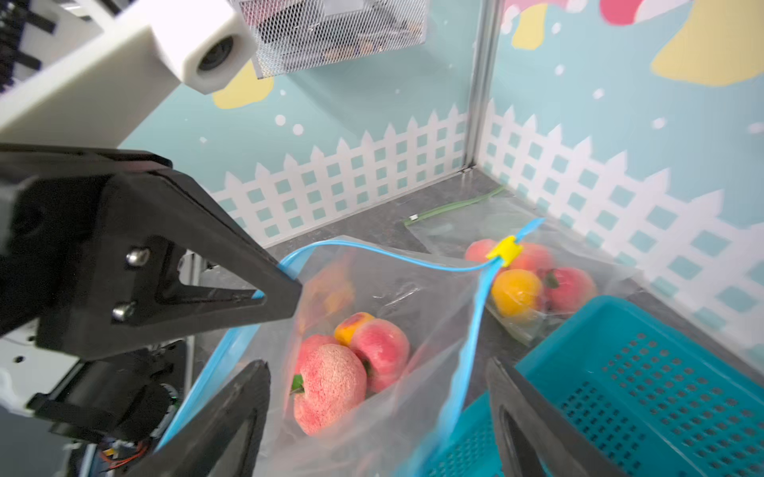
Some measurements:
Shift needed to aim at the basket at pixel (656, 401), excluding any forward motion? Answer in a sentence.

Along its own axes, the gripper should go toward the basket at pixel (656, 401) by 32.1 centimetres right and 21.4 centimetres down.

How far forward along the gripper's axis does the basket at pixel (656, 401) sit relative to the gripper's fingertips? Answer in a sentence.

The remaining forward travel before the fingers are even with the basket at pixel (656, 401) is 13.3 centimetres.

